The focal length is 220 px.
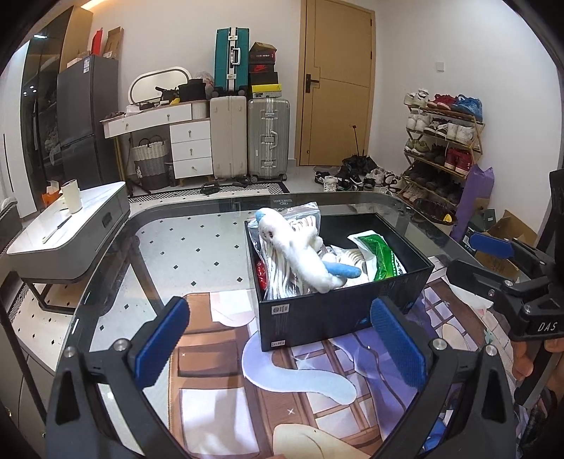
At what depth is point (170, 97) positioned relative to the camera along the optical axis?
135.4 centimetres

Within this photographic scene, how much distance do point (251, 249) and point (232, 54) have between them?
1786 mm

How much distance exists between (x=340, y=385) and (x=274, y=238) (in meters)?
0.14

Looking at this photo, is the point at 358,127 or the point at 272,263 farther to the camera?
the point at 358,127

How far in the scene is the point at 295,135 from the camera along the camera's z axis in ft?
6.99

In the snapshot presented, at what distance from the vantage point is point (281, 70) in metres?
1.72

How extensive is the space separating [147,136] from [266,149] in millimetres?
1261

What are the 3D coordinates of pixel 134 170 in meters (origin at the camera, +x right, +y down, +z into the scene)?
(-1.431, -0.629, 1.704)

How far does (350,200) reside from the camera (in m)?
0.55

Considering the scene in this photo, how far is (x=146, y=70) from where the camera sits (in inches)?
53.01

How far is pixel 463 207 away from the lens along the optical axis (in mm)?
1020

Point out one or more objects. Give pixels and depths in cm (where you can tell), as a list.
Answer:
- black box (317, 314): 16.3 cm
- shoe rack (441, 141)
- printed mat (310, 395): 14.2 cm
- white low cabinet (71, 232)

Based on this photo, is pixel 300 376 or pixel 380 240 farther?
pixel 380 240

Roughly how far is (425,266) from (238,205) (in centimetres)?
38.9

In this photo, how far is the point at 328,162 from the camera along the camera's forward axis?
236.6cm

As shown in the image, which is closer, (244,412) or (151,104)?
(244,412)

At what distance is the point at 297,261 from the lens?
6.02 inches

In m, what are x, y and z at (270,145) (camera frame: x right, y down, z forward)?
(-0.085, -0.724, 1.662)
